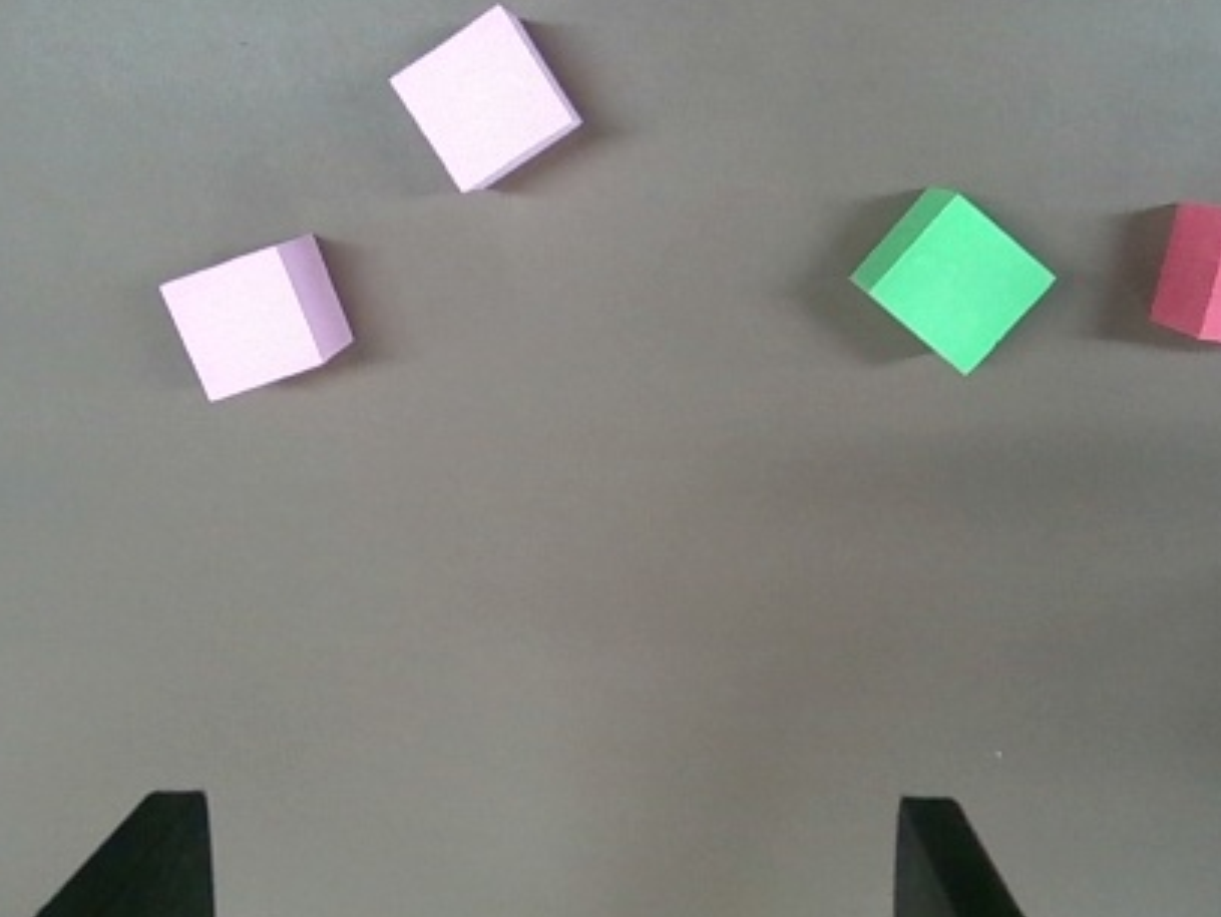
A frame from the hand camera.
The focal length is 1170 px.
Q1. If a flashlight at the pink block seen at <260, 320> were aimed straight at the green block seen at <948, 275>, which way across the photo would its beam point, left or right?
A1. right

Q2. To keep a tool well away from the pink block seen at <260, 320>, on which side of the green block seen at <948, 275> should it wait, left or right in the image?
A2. right

